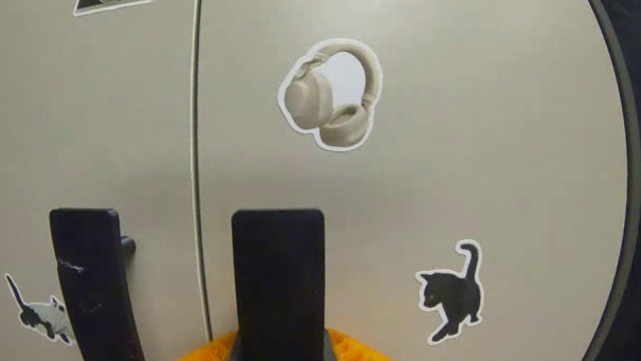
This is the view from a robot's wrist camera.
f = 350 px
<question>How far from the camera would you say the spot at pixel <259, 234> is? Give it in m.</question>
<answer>Close to 0.112 m.</answer>
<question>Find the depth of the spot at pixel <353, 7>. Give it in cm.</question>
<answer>Estimated at 16.6 cm.</answer>
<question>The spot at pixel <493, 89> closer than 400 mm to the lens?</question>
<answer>Yes</answer>
